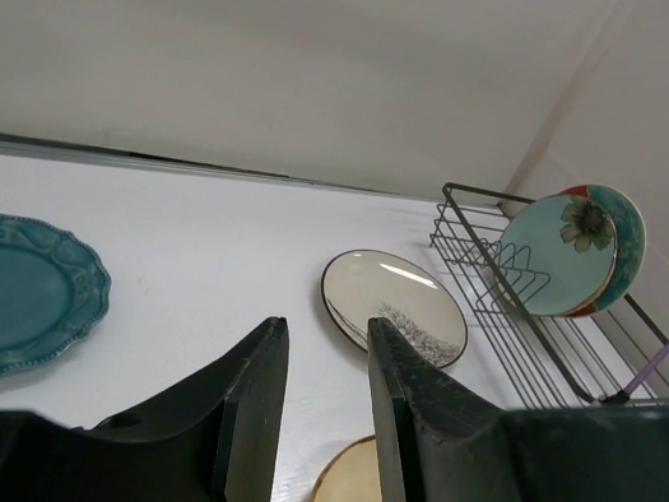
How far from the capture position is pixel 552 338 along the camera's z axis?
78.6cm

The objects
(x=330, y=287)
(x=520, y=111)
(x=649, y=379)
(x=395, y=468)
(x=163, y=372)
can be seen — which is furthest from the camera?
(x=520, y=111)

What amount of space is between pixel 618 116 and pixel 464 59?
12.34 inches

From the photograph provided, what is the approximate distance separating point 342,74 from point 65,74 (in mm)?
380

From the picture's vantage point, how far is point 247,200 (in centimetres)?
75.1

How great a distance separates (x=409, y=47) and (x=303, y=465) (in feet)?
2.057

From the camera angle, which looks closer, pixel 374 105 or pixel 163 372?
pixel 163 372

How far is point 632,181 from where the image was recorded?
2.861 feet

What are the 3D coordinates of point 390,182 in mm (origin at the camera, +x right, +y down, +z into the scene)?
(109, -131, 967)

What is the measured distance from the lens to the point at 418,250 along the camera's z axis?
82.2 centimetres

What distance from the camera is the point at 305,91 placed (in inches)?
30.49

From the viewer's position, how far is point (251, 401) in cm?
9.7

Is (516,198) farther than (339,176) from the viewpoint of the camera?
Yes

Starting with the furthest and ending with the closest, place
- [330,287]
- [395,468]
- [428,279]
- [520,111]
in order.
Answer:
[520,111]
[428,279]
[330,287]
[395,468]

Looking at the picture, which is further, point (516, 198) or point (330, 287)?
point (516, 198)

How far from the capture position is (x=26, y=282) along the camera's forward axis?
1.635 feet

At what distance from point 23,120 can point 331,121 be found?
1.437 ft

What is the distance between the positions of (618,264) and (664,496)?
0.762 m

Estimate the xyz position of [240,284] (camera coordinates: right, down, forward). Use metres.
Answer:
(-0.115, 0.042, 0.613)

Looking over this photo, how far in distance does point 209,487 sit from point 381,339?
0.195 feet

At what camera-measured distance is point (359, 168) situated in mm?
919

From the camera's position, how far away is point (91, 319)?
481mm

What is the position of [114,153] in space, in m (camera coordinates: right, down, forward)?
(-0.318, -0.140, 0.730)
